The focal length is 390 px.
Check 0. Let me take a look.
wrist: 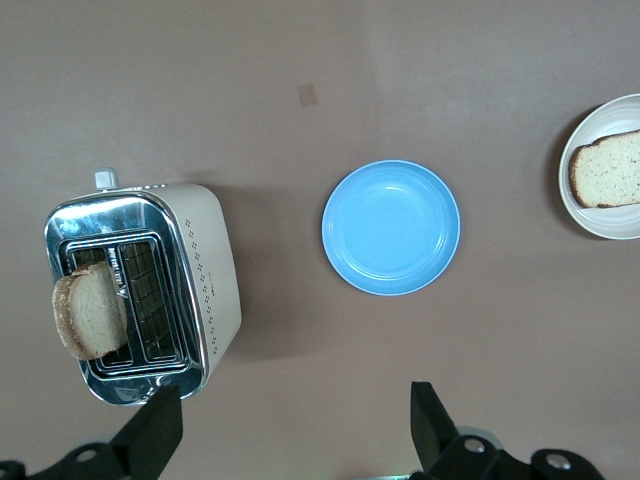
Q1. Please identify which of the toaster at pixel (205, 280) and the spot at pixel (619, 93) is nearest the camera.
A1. the toaster at pixel (205, 280)

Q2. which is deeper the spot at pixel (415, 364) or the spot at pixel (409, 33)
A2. the spot at pixel (415, 364)

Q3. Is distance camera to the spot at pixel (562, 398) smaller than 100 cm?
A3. yes

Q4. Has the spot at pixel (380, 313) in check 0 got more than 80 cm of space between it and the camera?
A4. no

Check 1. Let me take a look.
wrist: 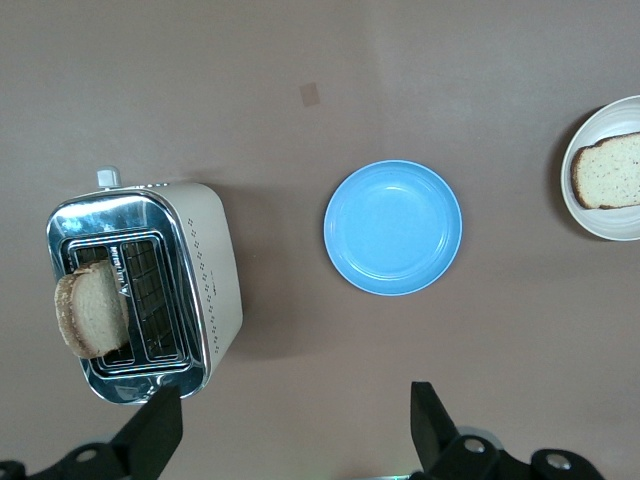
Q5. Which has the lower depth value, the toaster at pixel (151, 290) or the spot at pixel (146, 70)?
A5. the toaster at pixel (151, 290)

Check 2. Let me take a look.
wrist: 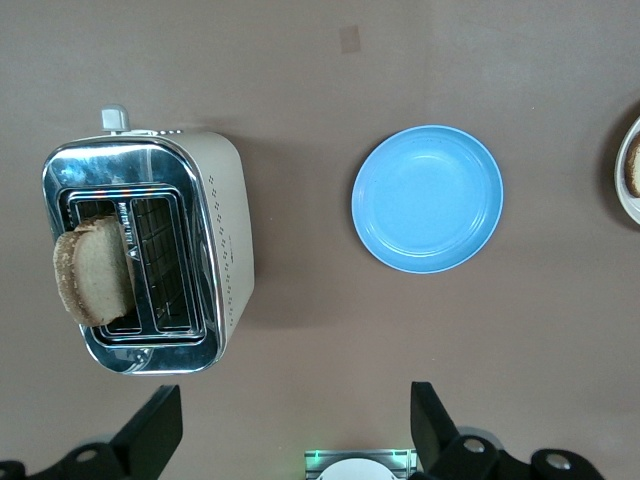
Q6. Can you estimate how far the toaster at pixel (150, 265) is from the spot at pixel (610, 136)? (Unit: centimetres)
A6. roughly 58.5 cm

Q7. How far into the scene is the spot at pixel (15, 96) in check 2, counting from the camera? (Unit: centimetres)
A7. roughly 50.0 cm

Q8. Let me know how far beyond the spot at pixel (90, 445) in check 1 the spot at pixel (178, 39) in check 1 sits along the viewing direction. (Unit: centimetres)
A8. roughly 43.4 cm

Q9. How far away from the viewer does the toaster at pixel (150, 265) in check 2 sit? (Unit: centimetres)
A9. roughly 38.8 cm

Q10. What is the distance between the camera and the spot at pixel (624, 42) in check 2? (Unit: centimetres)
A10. roughly 47.0 cm

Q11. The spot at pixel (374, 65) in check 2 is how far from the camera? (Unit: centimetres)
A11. roughly 48.3 cm

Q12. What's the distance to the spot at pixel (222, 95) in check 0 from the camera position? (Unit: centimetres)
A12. roughly 55.4 cm

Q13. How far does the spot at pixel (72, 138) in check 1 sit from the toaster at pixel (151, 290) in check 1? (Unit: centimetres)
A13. roughly 29.4 cm

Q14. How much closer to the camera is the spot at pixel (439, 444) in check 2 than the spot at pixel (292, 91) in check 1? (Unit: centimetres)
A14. 43.6 cm

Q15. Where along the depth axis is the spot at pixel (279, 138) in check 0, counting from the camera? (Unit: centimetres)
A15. roughly 56.3 cm

